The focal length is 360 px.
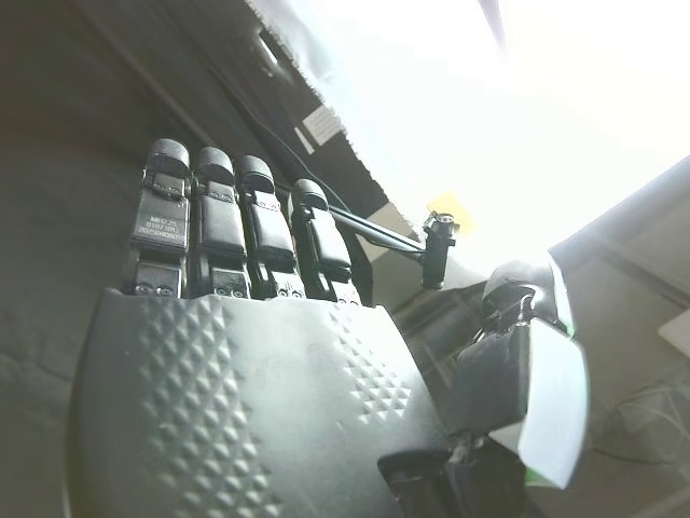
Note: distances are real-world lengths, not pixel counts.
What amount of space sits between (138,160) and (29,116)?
0.146 meters

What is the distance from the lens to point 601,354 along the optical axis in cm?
176.9

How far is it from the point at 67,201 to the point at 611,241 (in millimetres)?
2210

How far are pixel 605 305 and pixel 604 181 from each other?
51.94 inches

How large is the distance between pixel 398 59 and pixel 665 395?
6.409 ft

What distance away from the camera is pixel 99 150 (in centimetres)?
51.8

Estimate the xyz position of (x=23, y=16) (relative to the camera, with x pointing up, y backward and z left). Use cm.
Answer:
(35.7, -45.0, 44.3)

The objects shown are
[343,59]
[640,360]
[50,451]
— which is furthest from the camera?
[640,360]

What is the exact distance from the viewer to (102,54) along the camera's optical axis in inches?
20.79

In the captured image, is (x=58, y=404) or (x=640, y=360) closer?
(x=58, y=404)

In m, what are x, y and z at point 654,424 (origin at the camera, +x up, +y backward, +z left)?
(-0.654, -1.623, -1.397)

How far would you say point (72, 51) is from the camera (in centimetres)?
50.3

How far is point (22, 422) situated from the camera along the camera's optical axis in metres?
0.338

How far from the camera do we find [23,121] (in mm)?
435

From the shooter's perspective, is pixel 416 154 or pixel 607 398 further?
pixel 607 398

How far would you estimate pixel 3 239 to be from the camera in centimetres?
38.1

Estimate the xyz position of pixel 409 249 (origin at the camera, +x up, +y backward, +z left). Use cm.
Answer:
(5.3, -55.1, -8.1)

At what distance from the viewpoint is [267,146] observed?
81.7 centimetres

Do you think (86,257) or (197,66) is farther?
(197,66)

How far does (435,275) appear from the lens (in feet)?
1.614

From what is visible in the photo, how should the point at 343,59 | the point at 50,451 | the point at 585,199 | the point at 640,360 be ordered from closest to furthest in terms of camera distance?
the point at 50,451 < the point at 343,59 < the point at 585,199 < the point at 640,360

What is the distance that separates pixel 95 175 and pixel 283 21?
33.9cm

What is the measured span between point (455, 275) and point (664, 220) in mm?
1698
